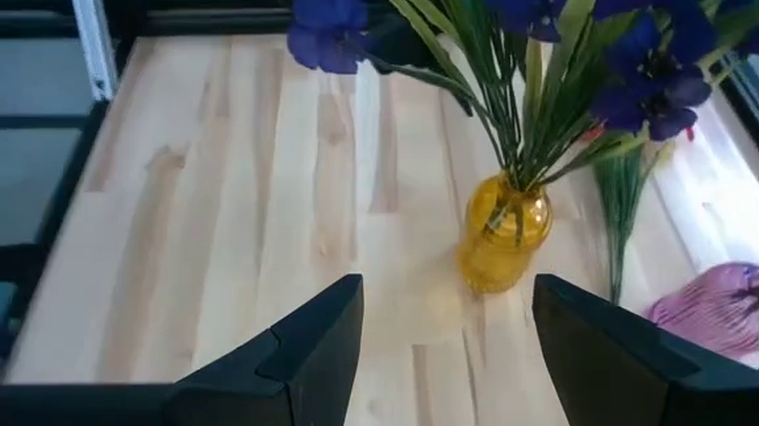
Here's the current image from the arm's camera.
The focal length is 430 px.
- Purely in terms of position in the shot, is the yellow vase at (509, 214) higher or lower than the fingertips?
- higher
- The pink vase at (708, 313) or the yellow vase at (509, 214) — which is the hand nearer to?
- the yellow vase
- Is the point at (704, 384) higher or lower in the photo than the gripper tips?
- lower
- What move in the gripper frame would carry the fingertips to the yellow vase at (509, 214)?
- 0.053 m to the right, 0.044 m down, 0.188 m forward
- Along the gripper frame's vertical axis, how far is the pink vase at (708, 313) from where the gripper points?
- 0.107 m down
